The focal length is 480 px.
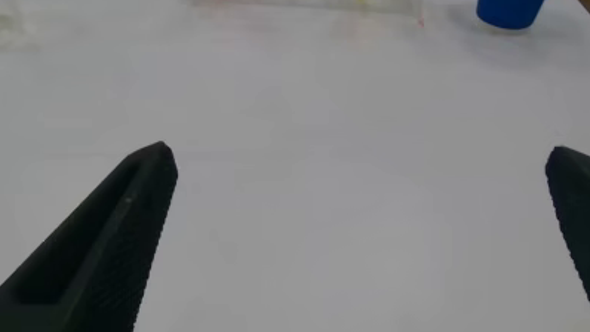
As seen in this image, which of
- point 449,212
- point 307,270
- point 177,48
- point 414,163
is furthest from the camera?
point 177,48

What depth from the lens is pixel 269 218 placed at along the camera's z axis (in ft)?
0.968

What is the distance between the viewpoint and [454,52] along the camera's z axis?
0.451 metres

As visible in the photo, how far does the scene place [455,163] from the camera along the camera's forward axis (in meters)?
0.334

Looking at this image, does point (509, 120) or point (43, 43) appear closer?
point (509, 120)

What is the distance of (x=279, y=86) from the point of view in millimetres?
403

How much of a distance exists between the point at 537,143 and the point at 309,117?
0.174 m

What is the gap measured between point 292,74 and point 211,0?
0.547 feet

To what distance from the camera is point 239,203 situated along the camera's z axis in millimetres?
304

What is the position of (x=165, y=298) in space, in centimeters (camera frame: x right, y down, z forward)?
(-6.7, 6.9, 25.3)

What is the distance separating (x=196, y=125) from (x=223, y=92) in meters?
0.046

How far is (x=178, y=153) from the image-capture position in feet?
1.108

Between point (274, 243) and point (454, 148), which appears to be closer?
point (274, 243)

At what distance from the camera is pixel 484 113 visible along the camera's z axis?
1.243 feet

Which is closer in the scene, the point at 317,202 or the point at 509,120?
the point at 317,202

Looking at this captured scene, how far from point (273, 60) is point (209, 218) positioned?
0.190 m

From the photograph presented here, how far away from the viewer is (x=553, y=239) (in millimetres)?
283

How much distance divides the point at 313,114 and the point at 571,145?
19.7cm

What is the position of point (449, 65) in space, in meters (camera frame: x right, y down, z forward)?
(0.141, -0.091, 0.432)

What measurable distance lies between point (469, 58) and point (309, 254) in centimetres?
27.3

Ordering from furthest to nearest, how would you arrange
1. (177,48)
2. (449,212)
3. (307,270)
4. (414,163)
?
(177,48), (414,163), (449,212), (307,270)

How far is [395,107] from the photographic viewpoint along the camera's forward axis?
0.384m

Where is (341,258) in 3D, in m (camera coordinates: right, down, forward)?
(0.027, 0.053, 0.273)
